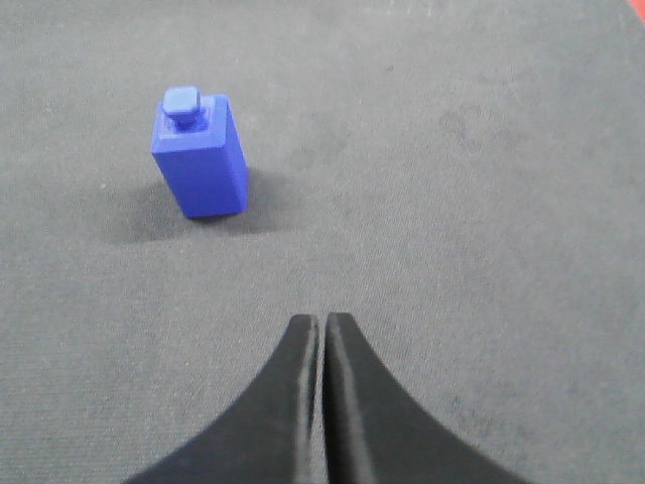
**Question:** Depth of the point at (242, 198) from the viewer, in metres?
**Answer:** The camera is 0.344 metres from the point at (242, 198).

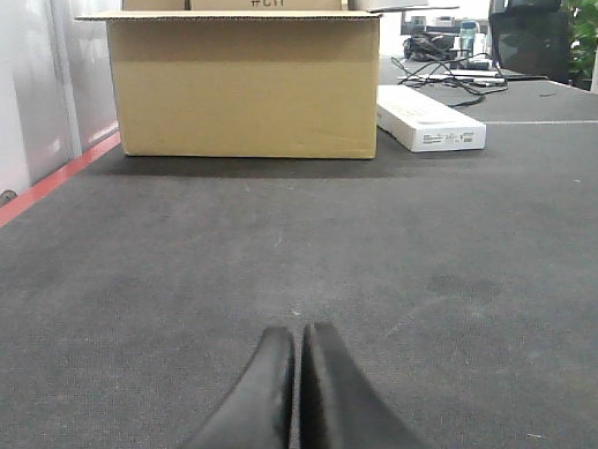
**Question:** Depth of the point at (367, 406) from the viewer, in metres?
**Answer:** The camera is 0.090 metres from the point at (367, 406).

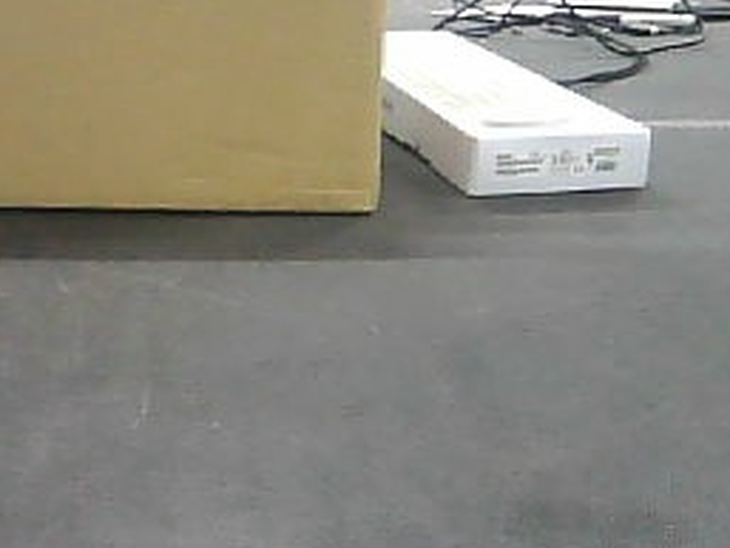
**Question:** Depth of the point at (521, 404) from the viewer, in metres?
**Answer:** The camera is 0.673 metres from the point at (521, 404).

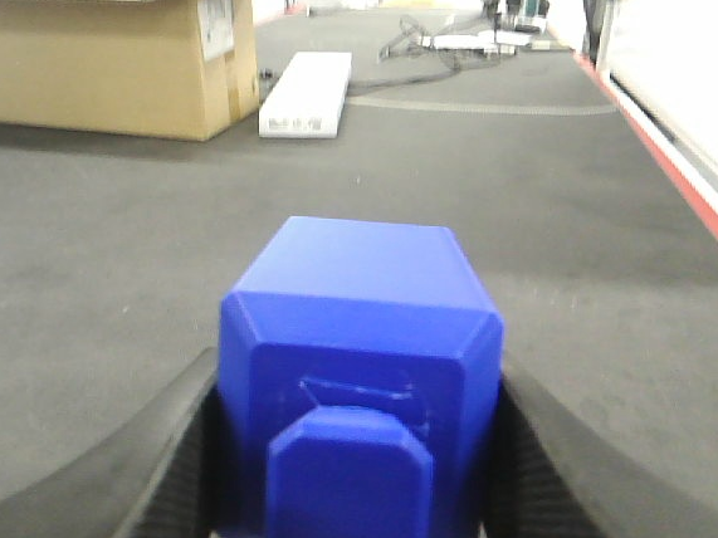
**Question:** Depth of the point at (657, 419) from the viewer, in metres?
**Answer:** The camera is 0.469 metres from the point at (657, 419).

